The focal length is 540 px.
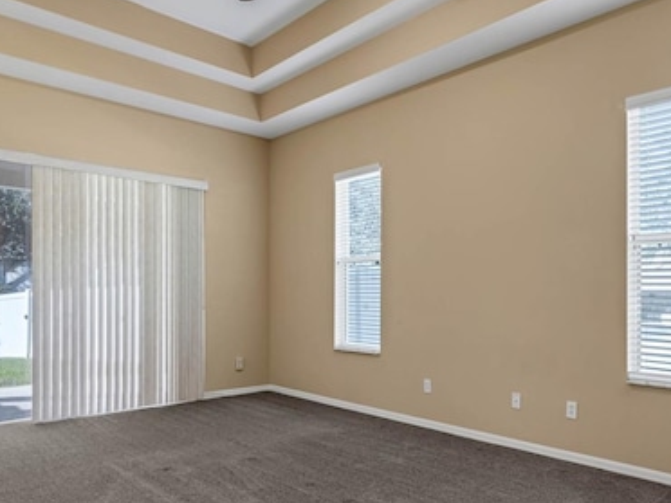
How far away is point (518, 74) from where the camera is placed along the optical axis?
4.20 meters

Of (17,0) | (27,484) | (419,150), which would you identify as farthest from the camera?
(419,150)

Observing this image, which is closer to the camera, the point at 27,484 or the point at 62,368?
the point at 27,484

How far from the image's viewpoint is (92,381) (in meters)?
5.12

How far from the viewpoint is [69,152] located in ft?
16.8

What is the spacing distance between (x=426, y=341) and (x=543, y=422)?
1.22m

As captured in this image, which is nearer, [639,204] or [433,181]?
[639,204]

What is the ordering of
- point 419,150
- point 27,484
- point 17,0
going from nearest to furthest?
point 27,484
point 17,0
point 419,150

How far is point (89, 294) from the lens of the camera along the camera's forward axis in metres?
5.15

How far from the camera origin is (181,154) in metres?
5.91

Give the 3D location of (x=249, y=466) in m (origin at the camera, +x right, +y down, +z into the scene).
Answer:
(-0.59, 1.47, 3.60)

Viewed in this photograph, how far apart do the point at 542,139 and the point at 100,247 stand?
4.07 metres

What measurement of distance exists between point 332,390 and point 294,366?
67 centimetres

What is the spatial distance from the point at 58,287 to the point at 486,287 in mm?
3800

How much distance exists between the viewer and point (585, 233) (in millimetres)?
3741

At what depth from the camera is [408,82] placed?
490 cm

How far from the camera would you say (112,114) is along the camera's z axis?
5430mm

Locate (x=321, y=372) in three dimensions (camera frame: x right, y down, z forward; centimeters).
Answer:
(-15, 132, 579)

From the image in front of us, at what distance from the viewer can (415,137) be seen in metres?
4.97

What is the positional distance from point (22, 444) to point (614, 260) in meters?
4.55

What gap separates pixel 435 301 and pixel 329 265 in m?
1.49

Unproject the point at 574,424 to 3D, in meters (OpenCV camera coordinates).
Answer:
(1.66, 1.21, 3.69)
